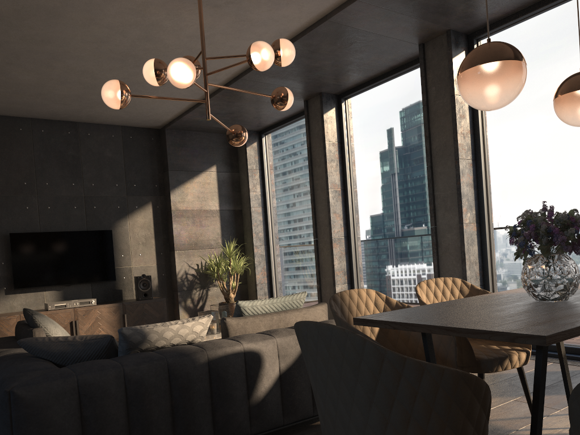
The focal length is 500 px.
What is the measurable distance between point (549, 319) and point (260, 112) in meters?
5.87

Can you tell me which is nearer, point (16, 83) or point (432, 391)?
point (432, 391)

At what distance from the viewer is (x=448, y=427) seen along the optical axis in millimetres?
1330

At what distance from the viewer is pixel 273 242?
7.89 m

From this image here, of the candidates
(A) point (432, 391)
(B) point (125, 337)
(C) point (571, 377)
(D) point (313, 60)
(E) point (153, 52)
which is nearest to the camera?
(A) point (432, 391)

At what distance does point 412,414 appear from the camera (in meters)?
1.30

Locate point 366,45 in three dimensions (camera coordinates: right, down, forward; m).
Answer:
(0.75, -1.66, 5.06)

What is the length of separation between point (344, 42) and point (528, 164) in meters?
2.03

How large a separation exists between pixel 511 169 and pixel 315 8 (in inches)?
88.0

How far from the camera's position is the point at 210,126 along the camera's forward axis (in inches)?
299

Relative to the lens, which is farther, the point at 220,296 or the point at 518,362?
the point at 220,296

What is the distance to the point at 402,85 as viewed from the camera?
5.70 m

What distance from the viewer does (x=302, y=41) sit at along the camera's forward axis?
4.85m

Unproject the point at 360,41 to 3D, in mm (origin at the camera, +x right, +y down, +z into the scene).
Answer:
(668, -1666, 4951)

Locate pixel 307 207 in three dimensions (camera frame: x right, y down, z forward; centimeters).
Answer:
(25, -13, 715)

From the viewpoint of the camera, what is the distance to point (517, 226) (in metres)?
2.07

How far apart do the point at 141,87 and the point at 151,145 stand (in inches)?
70.4

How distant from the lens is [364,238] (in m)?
6.20

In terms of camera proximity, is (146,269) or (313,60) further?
(146,269)

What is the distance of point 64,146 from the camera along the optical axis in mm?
6886

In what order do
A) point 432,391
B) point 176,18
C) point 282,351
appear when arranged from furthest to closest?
point 176,18 > point 282,351 > point 432,391

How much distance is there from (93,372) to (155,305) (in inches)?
187

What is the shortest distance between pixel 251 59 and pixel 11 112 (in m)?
4.40
